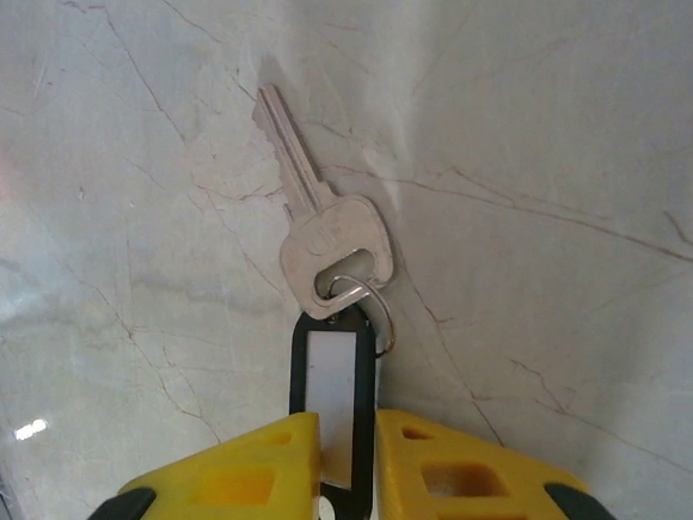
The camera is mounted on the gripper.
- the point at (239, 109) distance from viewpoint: 0.111 m.
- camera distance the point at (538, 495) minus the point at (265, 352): -0.052 m.
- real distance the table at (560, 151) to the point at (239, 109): 0.073 m.
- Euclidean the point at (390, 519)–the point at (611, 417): 0.036 m.
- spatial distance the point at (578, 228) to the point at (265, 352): 0.074 m.
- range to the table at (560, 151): 0.071 m.
